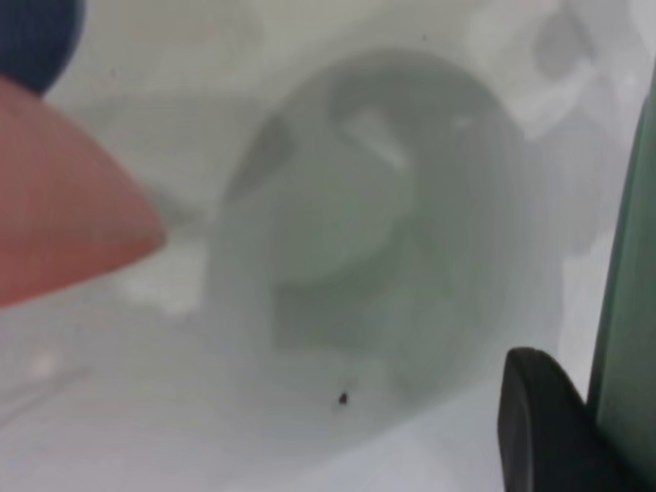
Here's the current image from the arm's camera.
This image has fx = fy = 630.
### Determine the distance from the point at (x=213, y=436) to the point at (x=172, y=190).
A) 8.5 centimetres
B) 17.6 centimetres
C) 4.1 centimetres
A

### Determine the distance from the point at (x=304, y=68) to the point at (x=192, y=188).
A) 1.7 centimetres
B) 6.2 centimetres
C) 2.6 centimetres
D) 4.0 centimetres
B

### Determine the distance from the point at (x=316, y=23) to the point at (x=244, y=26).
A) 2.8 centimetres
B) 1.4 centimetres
A

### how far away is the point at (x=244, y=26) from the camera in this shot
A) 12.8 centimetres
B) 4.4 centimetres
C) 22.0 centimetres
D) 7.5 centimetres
C

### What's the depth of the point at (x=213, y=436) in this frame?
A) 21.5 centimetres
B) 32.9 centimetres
A

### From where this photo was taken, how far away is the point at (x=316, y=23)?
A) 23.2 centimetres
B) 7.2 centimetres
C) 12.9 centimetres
A

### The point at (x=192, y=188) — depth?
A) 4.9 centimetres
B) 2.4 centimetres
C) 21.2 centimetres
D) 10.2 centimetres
C

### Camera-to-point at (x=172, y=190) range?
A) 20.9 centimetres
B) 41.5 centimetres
A

